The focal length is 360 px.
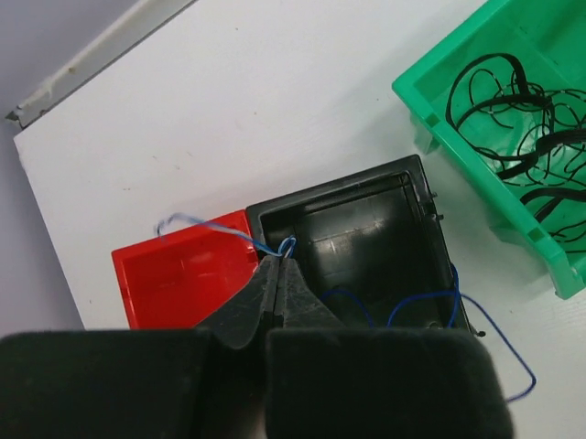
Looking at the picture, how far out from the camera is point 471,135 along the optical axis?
27.8 cm

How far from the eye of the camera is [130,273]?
281 millimetres

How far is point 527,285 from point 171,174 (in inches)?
12.98

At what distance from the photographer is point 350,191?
0.244 metres

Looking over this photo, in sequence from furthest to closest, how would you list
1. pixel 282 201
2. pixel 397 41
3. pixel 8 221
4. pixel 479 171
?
pixel 8 221 > pixel 397 41 > pixel 282 201 > pixel 479 171

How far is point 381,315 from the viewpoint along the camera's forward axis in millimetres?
295

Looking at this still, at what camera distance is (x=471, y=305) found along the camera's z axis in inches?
11.14

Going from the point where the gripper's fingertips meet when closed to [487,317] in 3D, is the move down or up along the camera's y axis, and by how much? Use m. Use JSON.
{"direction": "down", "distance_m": 0.057}

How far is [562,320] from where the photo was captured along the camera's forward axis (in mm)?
264

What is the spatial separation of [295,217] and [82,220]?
25.9 cm

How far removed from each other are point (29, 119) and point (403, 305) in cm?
48.2

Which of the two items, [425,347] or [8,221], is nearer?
[425,347]

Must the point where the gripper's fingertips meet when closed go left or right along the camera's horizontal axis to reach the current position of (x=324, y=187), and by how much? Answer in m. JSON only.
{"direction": "right", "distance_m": 0.025}

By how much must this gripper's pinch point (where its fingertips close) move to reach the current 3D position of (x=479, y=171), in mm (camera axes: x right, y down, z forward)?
(113, -47, 59)

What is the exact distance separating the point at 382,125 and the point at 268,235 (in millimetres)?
138

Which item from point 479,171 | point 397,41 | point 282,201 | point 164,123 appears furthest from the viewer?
point 164,123

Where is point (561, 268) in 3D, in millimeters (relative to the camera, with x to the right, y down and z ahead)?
(155, 25, 206)

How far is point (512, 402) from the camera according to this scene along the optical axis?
27.5 cm

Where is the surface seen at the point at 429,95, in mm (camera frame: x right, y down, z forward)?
(92, -89, 245)

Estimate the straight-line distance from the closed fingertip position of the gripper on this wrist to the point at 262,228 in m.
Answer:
0.099

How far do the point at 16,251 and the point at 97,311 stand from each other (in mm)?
108

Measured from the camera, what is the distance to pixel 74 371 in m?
0.031

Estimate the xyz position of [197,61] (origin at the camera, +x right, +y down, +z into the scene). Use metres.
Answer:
(-0.097, -0.161, 0.351)

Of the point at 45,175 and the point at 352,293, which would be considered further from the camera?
the point at 45,175

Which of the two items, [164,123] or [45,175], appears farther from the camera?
[45,175]

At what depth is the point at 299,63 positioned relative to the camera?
321 millimetres

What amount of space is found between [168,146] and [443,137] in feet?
0.864
